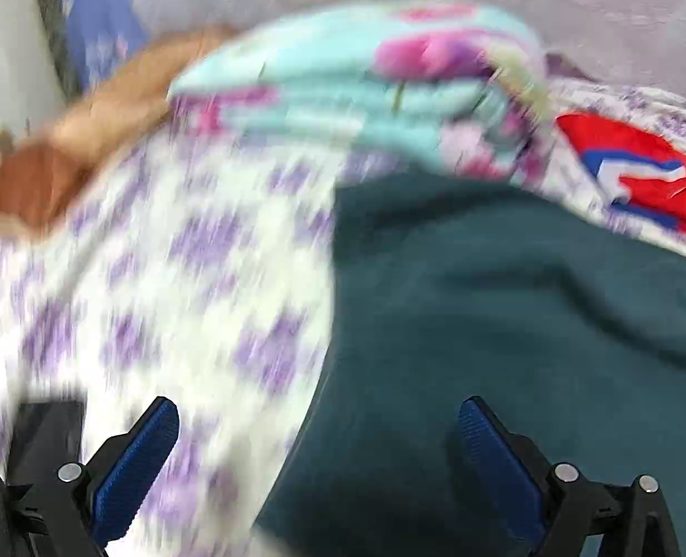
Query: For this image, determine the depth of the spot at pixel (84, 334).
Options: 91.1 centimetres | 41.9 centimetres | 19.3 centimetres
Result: 19.3 centimetres
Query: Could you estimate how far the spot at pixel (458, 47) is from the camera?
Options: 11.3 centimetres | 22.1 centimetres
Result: 22.1 centimetres
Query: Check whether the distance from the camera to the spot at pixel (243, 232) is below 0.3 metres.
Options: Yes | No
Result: Yes
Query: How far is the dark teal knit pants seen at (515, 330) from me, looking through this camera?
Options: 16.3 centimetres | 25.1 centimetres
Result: 16.3 centimetres
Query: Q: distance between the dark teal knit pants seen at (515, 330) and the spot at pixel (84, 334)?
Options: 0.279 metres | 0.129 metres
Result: 0.279 metres
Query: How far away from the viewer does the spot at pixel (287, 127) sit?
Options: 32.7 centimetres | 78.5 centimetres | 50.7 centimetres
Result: 32.7 centimetres
